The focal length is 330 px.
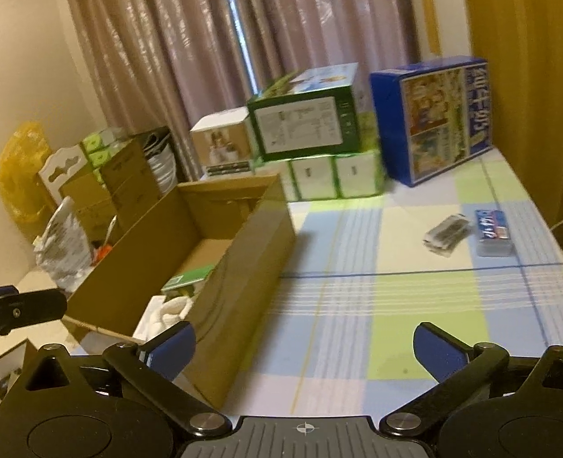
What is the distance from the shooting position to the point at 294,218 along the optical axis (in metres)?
0.654

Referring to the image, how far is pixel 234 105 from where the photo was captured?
1664 millimetres

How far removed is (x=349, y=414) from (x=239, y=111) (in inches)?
24.83

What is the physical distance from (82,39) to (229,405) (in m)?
2.178

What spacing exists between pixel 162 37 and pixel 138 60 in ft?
0.703

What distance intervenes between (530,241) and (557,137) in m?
0.490

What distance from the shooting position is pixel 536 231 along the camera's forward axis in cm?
43.6

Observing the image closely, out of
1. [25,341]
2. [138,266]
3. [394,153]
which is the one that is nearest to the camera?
[138,266]

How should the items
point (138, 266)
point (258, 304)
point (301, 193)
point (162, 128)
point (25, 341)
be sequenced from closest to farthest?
point (258, 304) < point (138, 266) < point (301, 193) < point (25, 341) < point (162, 128)

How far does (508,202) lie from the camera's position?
0.518m

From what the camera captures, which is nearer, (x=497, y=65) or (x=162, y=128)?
(x=497, y=65)

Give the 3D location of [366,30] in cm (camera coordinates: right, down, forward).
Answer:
(38.2, -93.8, 134.1)

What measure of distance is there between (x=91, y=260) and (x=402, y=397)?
1.265 metres

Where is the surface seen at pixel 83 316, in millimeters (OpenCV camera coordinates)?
(-281, 118, 400)

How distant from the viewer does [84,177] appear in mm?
1199

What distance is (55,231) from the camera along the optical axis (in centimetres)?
108.9

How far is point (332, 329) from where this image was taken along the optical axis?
0.415 m

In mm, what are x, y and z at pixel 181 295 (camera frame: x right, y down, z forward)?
(-145, 94, 463)

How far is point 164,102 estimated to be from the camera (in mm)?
1682

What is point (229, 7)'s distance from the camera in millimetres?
1354

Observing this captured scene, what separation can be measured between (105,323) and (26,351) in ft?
2.129

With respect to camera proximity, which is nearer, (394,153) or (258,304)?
(258,304)

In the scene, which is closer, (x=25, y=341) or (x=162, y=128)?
(x=25, y=341)
